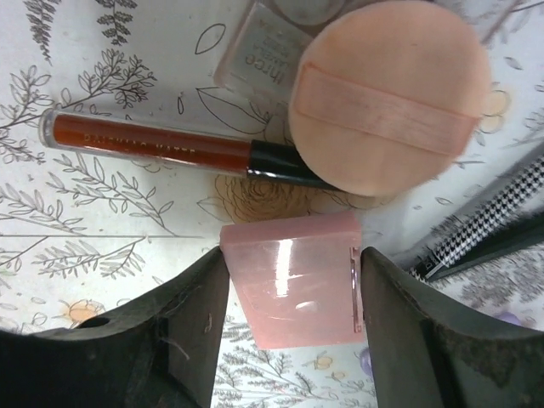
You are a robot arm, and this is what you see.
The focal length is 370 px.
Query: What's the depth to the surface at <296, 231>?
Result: approx. 0.133 m
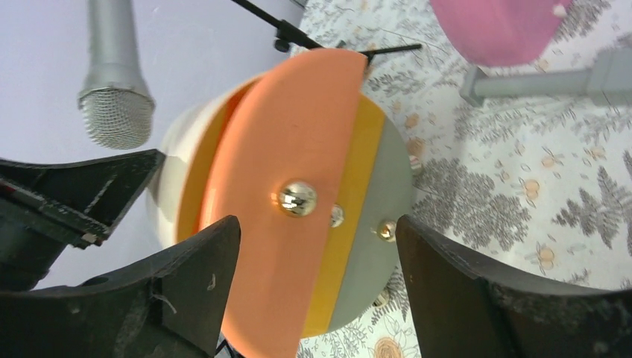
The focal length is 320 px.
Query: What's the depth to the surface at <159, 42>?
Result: approx. 0.628 m
